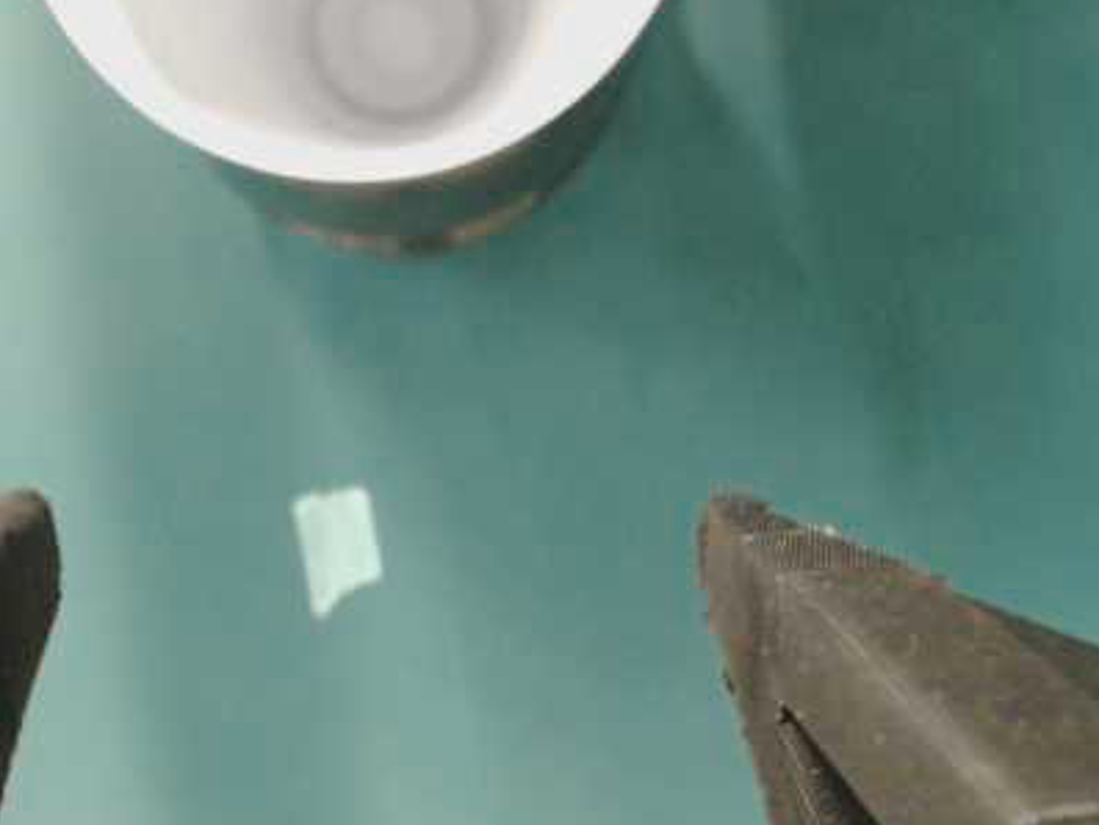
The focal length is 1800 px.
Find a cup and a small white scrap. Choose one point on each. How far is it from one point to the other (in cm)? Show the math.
Cup: pixel (391, 53), depth ~ 28.4 cm
Small white scrap: pixel (336, 519), depth ~ 29.3 cm
Gap across the image ~ 7.4 cm
Depth gap = 29.3 - 28.4 = 0.9 cm
Distance = sqrt(gap across the image**2 + depth gap**2) = sqrt(7.4**2 + 0.9**2) = 7.5 cm
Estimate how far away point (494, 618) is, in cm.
29.3
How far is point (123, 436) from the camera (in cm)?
29.4
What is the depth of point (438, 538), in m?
0.293
